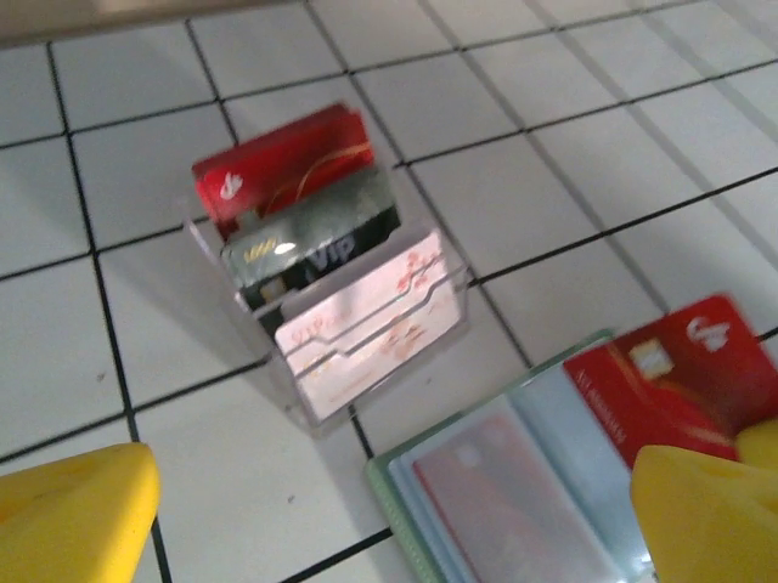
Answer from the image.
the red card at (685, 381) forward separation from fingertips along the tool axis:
5.1 centimetres
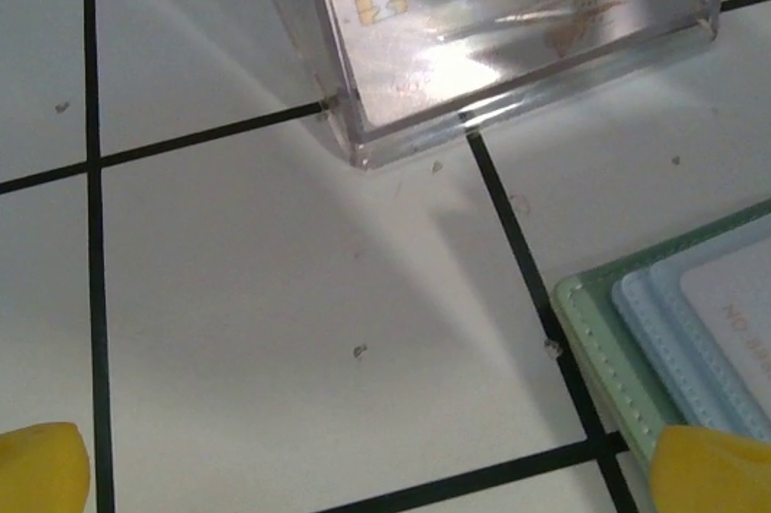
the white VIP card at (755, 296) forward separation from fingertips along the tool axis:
2.7 centimetres
